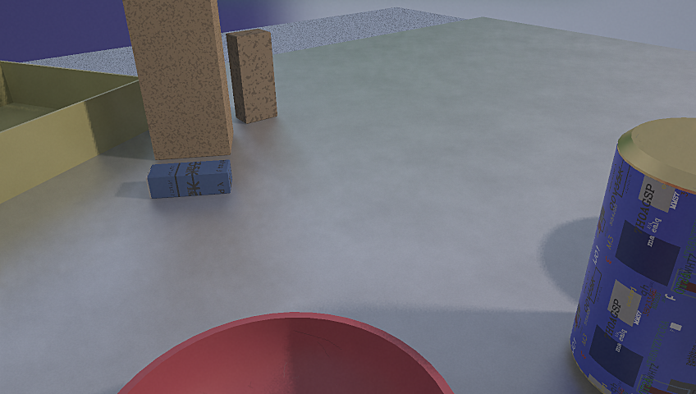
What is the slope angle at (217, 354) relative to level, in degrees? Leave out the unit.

77

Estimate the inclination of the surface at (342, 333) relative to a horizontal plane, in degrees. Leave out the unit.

84

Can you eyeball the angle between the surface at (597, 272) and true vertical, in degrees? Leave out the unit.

0

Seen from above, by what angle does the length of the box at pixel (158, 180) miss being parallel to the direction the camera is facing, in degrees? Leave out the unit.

83

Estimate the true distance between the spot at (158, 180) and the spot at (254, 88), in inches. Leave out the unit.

6.8

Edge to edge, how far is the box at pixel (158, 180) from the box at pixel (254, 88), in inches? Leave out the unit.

5.0

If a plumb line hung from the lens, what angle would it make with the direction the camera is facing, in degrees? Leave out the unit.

62

